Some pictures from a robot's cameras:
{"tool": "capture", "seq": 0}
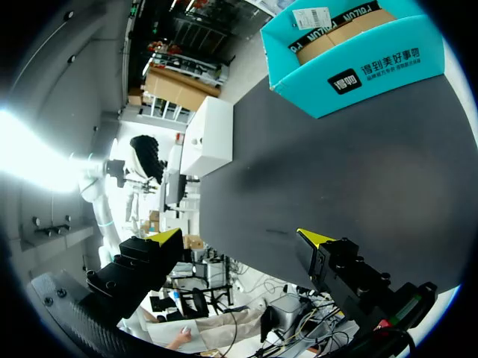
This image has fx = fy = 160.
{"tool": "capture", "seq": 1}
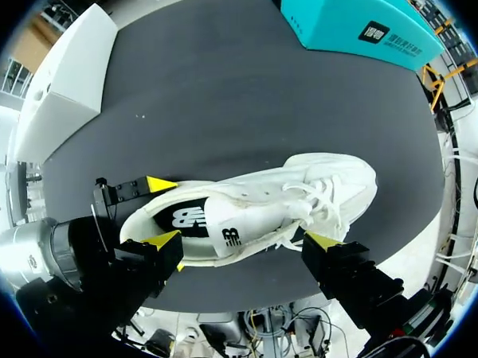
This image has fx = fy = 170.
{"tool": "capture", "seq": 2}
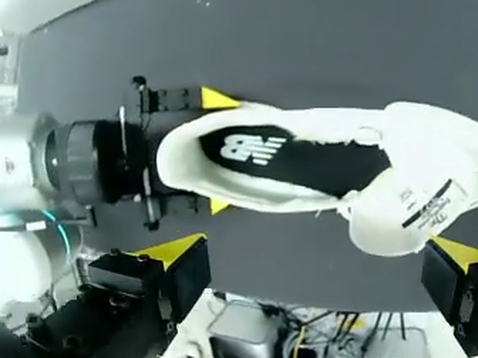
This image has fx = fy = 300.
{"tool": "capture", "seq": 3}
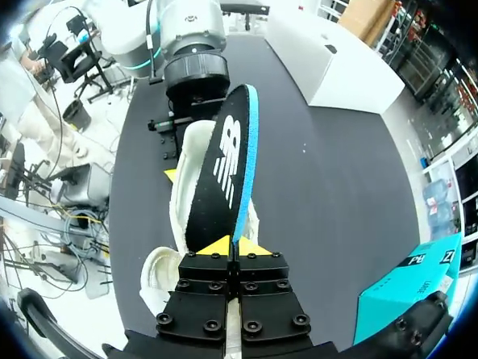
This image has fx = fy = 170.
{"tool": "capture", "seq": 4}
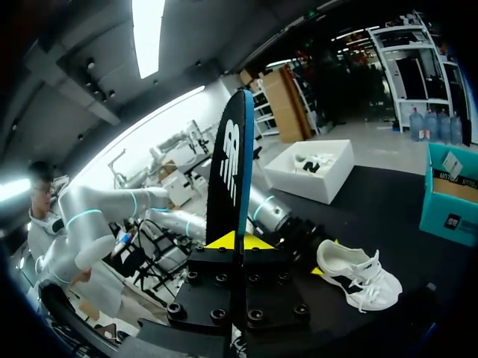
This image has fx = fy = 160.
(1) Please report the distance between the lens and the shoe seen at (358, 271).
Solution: roughly 0.24 m
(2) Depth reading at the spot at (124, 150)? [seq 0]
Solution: roughly 3.89 m
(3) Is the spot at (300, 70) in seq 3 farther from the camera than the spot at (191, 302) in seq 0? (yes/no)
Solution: no
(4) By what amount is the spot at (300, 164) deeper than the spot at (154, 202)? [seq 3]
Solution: roughly 0.04 m
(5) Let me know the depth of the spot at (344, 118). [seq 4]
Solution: roughly 3.18 m
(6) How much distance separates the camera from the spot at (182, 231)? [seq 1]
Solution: roughly 0.19 m
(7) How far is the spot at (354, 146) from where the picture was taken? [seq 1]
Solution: roughly 0.21 m
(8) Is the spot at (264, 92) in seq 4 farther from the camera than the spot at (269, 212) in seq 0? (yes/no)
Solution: yes
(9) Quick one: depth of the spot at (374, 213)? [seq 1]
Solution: roughly 0.21 m
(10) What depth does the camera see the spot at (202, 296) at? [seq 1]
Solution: roughly 0.22 m
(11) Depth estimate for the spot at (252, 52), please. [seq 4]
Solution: roughly 3.56 m
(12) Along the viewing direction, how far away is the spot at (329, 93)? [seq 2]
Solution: roughly 0.27 m
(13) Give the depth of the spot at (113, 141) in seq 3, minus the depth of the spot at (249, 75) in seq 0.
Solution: -1.10 m
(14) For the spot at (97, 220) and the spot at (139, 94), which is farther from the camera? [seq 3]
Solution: the spot at (97, 220)
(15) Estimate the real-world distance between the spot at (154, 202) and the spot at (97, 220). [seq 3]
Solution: roughly 0.87 m
